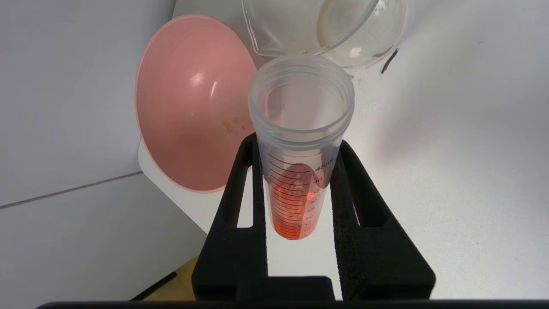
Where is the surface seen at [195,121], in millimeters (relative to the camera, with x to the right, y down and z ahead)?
(-84, -34, 305)

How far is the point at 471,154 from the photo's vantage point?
20.4cm

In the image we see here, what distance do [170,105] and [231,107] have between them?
6.3 centimetres

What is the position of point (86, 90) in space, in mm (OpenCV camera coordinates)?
(-199, -67, 296)

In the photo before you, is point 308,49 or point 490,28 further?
point 308,49

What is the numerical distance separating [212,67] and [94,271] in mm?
423

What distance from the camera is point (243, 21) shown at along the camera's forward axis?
11.04 inches

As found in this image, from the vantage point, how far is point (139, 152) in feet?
1.327

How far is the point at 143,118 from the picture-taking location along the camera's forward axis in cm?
27.5

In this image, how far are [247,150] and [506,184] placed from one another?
0.645ft

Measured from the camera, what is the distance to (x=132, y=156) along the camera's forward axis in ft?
1.317

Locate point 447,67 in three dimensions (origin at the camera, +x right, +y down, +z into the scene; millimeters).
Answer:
(129, -62, 202)

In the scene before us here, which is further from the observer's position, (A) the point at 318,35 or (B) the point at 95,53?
(B) the point at 95,53

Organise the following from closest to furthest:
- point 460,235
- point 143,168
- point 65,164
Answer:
point 460,235, point 65,164, point 143,168

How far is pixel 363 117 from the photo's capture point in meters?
0.239

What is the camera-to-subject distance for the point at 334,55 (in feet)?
0.777

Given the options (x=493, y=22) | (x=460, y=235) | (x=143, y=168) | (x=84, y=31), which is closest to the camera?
(x=493, y=22)

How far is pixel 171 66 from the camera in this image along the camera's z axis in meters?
0.274

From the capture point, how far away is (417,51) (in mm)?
210

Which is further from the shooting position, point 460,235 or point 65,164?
point 65,164

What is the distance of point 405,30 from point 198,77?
196 millimetres

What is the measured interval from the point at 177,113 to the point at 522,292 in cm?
33.4

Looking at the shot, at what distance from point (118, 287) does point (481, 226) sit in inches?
24.71
